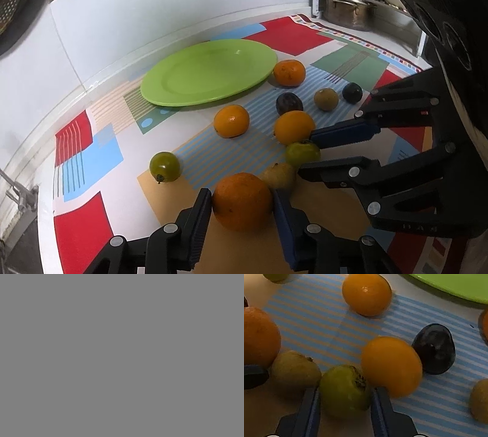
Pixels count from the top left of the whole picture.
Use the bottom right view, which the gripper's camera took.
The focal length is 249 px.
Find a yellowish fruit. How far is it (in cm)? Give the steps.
Position in the image: (296, 373)
Edges: (272, 364), (316, 386)
Apparent size = √((316 - 272)² + (386 - 364)²) = 49 px
Actual size ≈ 2.6 cm
Distance from the camera = focal length · actual size / apparent size = 249 · 2.6 / 49 = 13.2 cm
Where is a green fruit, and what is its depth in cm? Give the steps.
Position in the image: (345, 391)
Edges: (339, 364), (349, 419)
Apparent size = √((349 - 339)² + (419 - 364)²) = 56 px
Actual size ≈ 2.9 cm
Distance from the camera = focal length · actual size / apparent size = 249 · 2.9 / 56 = 12.9 cm
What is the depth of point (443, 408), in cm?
13.9
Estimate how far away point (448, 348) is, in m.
0.138
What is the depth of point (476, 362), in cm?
16.0
